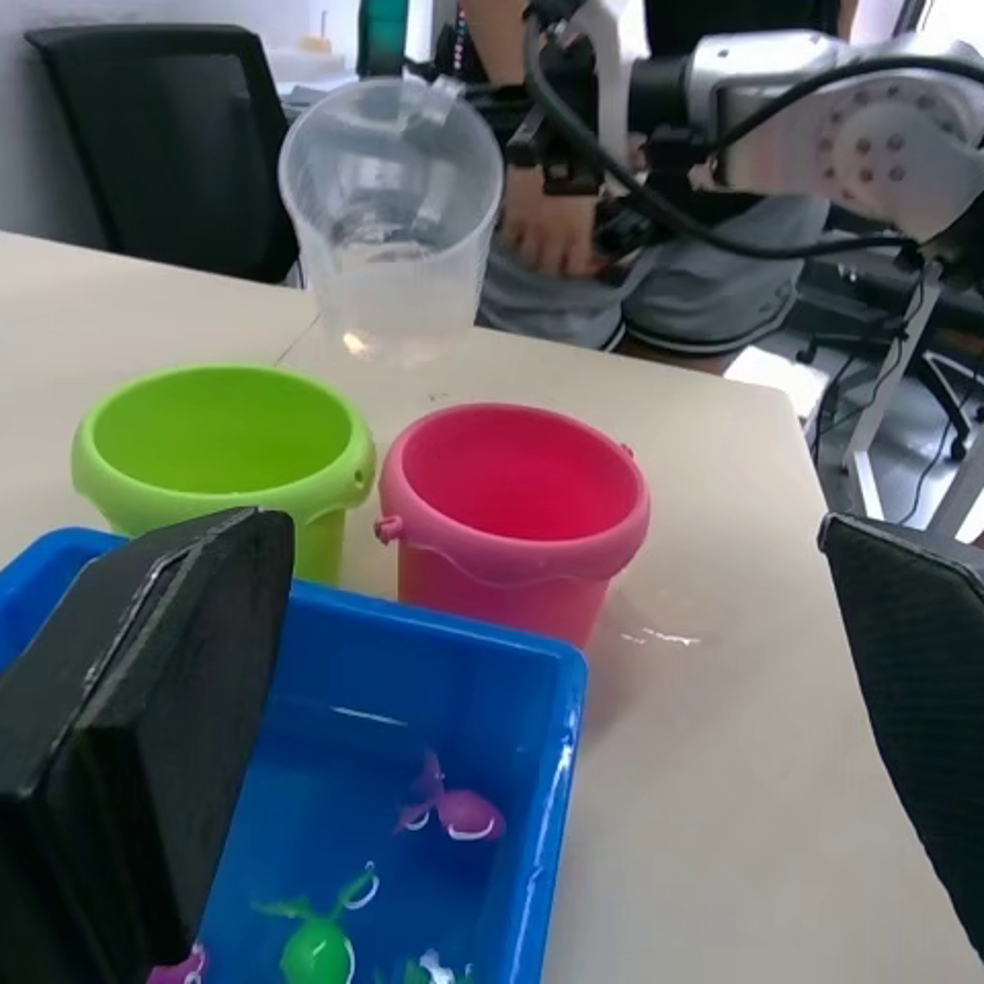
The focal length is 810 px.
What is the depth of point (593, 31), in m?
0.322
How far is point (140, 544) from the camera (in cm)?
7.7
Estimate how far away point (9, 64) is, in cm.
86.1
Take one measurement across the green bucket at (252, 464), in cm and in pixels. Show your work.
Actual size ≈ 11.4 cm
Endpoints: (82, 423), (367, 492)
Apparent size = √((367 − 82)² + (492 − 423)²) = 293 px
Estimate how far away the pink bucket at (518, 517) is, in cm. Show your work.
Actual size ≈ 10.3 cm
Endpoints: (379, 482), (638, 547)
Apparent size = √((638 − 379)² + (547 − 482)²) = 267 px
Depth = focal length × actual size / apparent size = 810 × 10.3 / 267 = 31.2 cm
